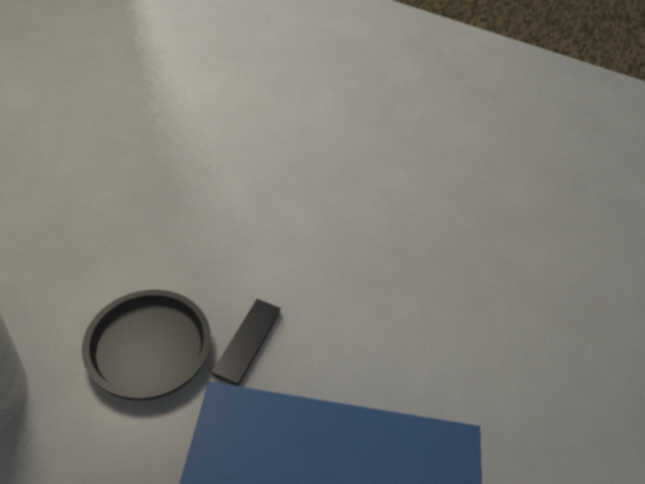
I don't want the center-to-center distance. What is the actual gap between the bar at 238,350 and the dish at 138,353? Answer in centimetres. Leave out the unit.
0.7
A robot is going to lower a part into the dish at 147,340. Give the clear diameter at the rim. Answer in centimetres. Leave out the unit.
7.6
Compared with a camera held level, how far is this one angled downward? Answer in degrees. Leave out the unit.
49
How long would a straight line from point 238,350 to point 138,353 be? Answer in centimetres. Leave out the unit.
6.8
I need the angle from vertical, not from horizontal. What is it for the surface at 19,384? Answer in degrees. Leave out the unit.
3
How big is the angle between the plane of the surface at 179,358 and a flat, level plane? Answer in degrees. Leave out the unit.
0
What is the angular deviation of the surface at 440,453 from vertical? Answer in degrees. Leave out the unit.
90
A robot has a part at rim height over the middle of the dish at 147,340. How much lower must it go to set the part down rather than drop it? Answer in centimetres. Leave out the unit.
1.0
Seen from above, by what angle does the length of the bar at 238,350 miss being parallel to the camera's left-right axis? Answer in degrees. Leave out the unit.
67
